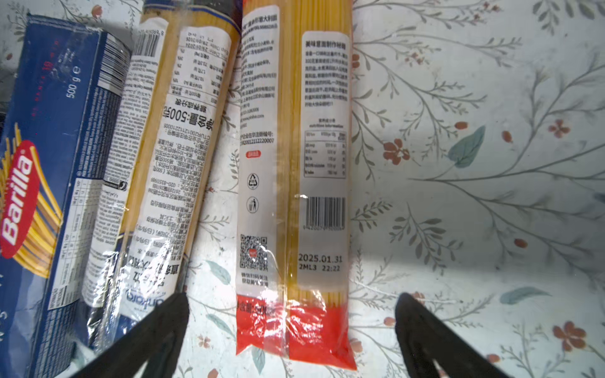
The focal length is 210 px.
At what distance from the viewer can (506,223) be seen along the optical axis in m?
0.150

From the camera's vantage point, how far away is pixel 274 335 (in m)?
0.143

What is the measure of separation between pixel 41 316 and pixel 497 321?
1.099 feet

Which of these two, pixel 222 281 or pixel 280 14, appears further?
pixel 222 281

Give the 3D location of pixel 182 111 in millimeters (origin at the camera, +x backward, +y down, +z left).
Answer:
(-156, -50, 80)

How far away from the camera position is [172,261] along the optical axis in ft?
0.519

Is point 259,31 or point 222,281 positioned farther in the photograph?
point 222,281

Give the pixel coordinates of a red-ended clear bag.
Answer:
(295,163)

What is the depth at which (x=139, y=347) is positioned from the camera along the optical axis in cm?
6.4

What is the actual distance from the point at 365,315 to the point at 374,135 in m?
0.129

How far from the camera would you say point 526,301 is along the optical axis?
147 millimetres

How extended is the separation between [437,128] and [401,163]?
0.036 m

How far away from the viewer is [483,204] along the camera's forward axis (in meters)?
0.152

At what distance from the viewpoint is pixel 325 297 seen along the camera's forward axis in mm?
141

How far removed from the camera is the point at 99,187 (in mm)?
180

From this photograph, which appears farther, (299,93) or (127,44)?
(127,44)

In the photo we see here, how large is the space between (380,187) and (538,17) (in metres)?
0.157

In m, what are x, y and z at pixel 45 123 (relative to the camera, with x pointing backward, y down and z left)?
(-0.157, -0.043, 0.183)
